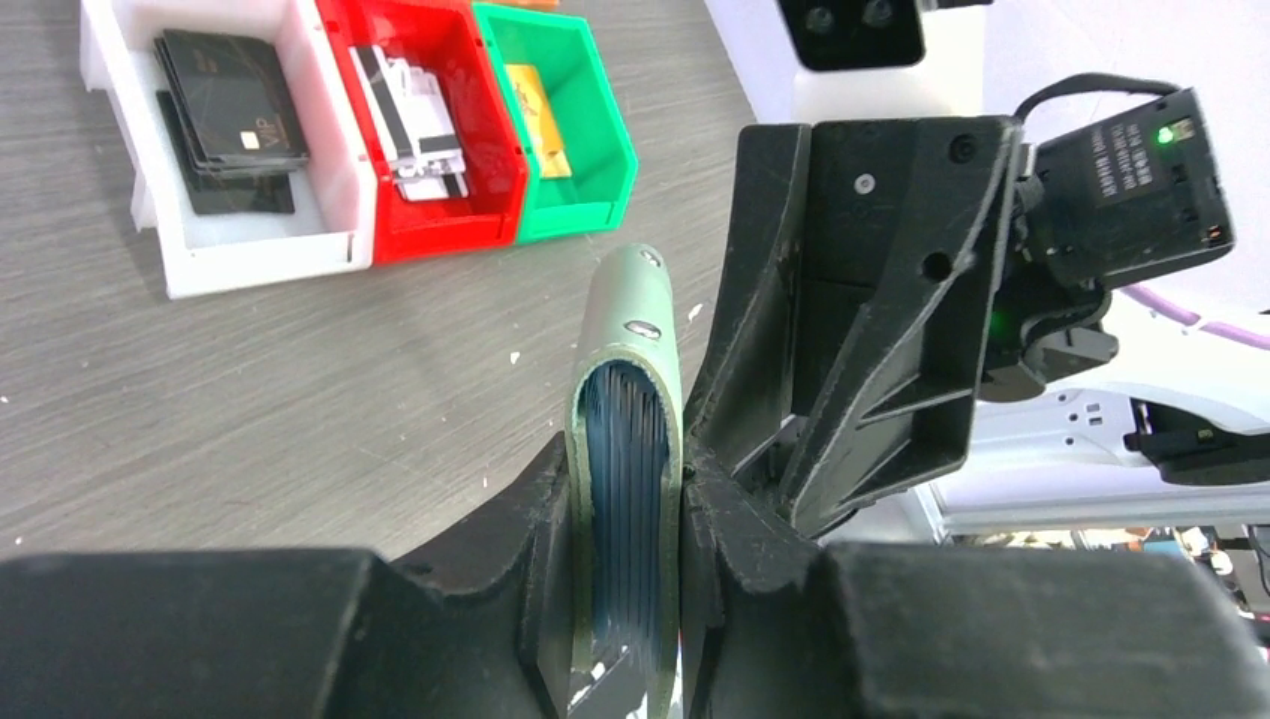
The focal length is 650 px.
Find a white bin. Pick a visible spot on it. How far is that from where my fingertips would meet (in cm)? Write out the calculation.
Where the fingertips would meet: pixel (623, 441), depth ≈ 14.9 cm
White bin: pixel (253, 247), depth ≈ 38.5 cm
Ahead = object depth - fingertip depth = 38.5 - 14.9 = 23.6 cm
Right of the fingertips ≈ -22.6 cm
Down from the fingertips ≈ -8.7 cm
Straight-line distance = √(ahead² + right² + down²) = √(23.6² + (-22.6)² + (-8.7)²) = 33.8 cm
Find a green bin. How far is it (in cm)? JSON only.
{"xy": [575, 205], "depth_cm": 55.7}
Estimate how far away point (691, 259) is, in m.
0.714
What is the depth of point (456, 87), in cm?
51.2
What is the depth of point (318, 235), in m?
0.454
